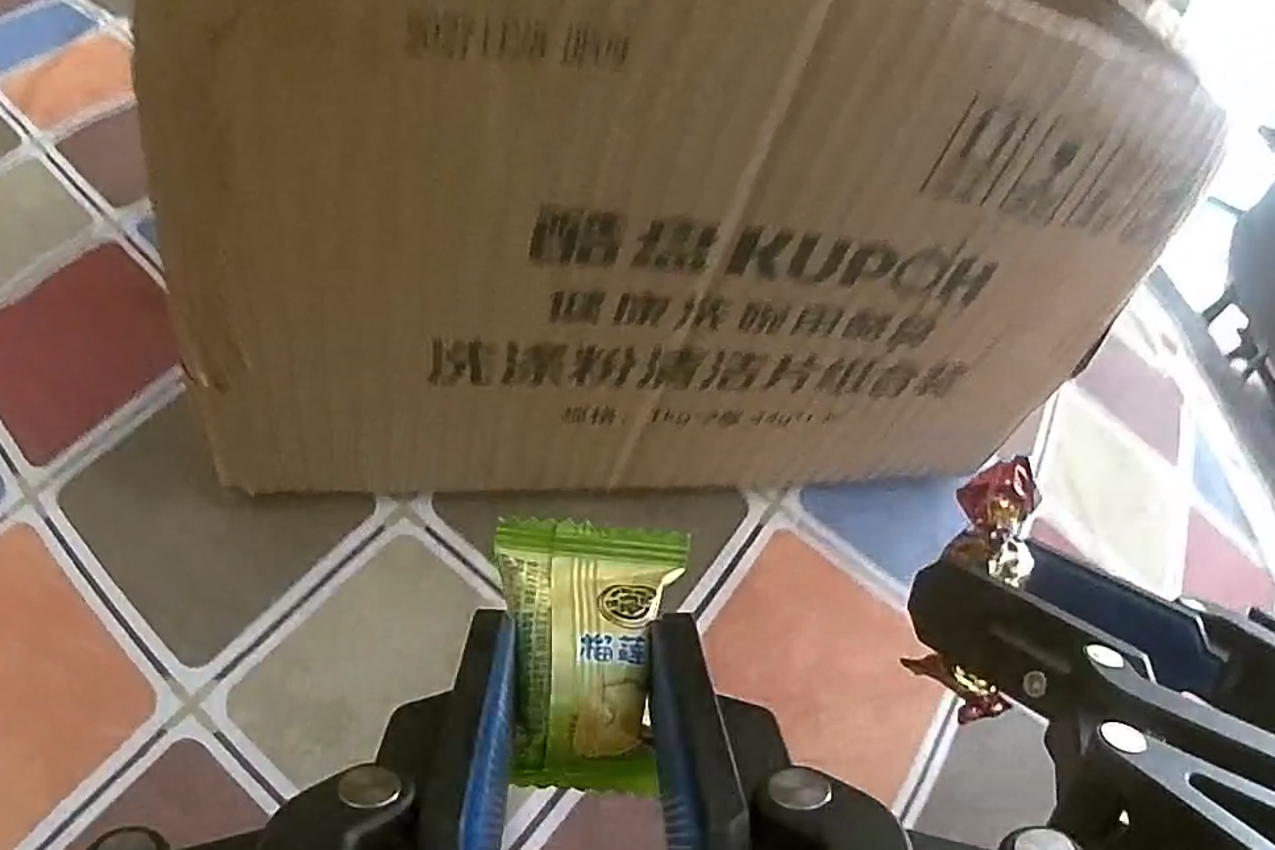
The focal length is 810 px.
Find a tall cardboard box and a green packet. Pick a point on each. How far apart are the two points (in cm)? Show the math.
Tall cardboard box: at (573, 139), depth: about 12.1 cm
Green packet: at (580, 591), depth: about 12.1 cm
Difference in the image plane: about 7.0 cm
Depth difference = 12.1 - 12.1 = 0.0 cm
Straight-line distance = sqrt(difference in the image plane^2 + depth difference^2) = sqrt(7.0^2 + 0.0^2) = 7.0 cm
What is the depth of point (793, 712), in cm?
19.1
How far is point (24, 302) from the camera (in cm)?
21.5
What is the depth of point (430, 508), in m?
0.206
